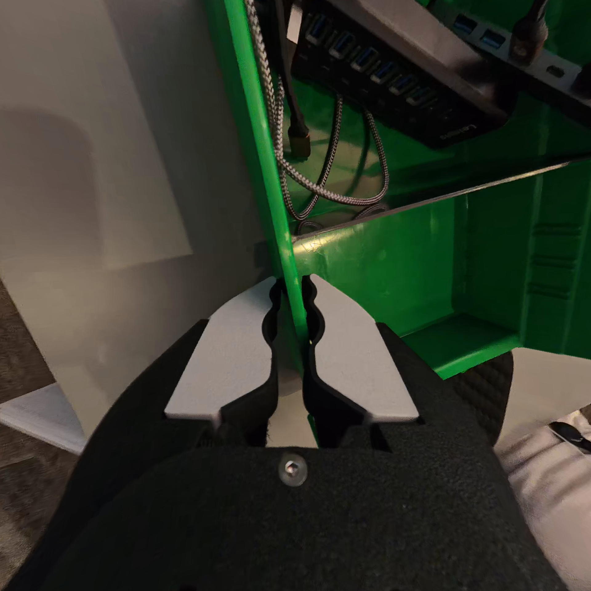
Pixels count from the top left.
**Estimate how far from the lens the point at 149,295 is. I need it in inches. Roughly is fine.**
Approximately 7 inches.

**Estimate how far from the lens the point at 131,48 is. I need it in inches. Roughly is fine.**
Approximately 5 inches.

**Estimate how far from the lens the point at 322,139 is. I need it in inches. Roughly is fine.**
Approximately 6 inches.

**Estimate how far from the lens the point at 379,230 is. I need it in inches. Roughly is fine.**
Approximately 8 inches.

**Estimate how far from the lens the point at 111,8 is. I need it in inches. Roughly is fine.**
Approximately 5 inches.

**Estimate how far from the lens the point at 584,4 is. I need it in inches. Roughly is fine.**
Approximately 5 inches.

